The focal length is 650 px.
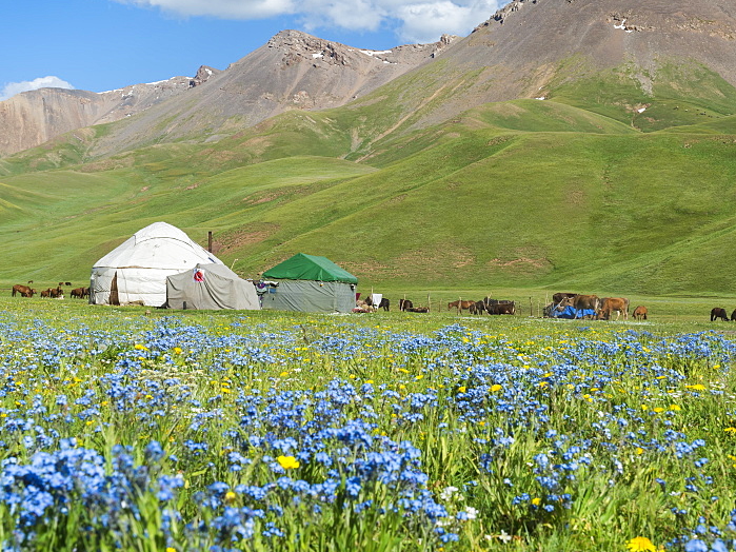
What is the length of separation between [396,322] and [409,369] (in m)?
19.2

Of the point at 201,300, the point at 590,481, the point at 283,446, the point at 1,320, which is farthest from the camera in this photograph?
the point at 201,300

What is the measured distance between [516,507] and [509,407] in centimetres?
169

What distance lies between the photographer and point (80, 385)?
868 cm

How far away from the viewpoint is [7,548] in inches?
141

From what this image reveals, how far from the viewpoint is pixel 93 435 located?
6166mm

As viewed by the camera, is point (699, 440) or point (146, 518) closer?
point (146, 518)

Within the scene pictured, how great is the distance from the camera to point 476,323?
32.4m

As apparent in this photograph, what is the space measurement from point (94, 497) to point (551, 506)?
335cm

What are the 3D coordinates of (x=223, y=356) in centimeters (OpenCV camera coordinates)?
(-255, 143, 1165)

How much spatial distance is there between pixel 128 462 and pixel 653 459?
539cm

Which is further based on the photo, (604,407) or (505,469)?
(604,407)

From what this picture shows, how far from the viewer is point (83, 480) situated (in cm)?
327

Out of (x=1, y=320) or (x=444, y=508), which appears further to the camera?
(x=1, y=320)

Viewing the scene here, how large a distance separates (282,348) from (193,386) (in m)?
5.91

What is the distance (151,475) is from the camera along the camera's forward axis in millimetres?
3882

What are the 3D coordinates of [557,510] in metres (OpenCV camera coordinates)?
(1.51, 1.87, 5.14)

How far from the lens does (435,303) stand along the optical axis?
68559 mm

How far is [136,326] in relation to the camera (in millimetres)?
21195

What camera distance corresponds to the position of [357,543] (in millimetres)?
4133

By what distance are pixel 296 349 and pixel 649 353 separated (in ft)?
25.3

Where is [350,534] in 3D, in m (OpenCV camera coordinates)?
(-0.11, 1.66, 4.20)

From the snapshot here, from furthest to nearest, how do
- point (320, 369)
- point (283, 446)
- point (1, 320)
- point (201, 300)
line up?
point (201, 300) → point (1, 320) → point (320, 369) → point (283, 446)
